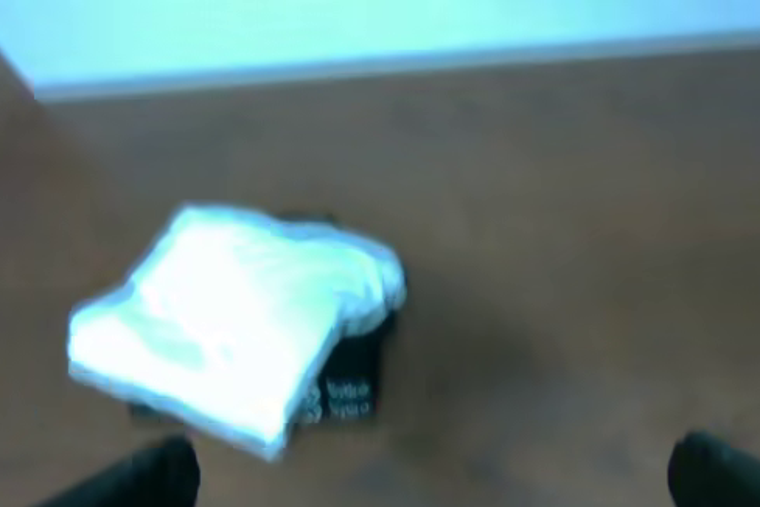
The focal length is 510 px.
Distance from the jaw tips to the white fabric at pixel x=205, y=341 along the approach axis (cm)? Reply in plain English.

To be level with the white fabric at pixel x=205, y=341, the gripper must still advance 28.0 centimetres.

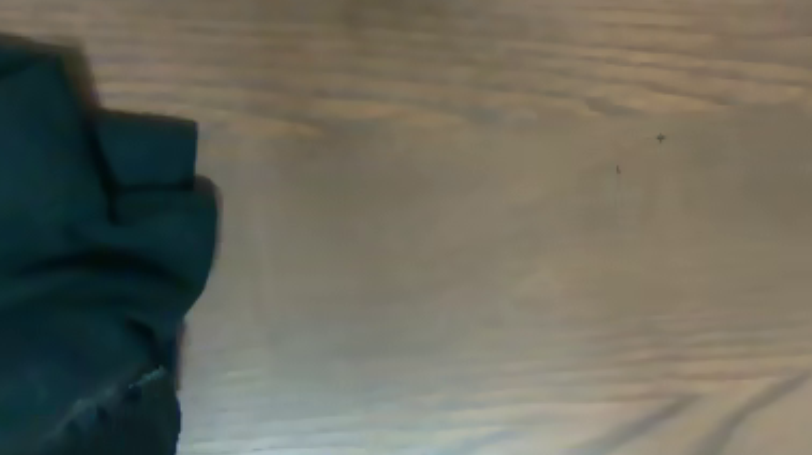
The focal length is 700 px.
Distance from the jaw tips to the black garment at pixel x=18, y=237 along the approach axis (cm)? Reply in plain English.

To be level with the black garment at pixel x=18, y=237, the gripper must still advance 19.7 centimetres.

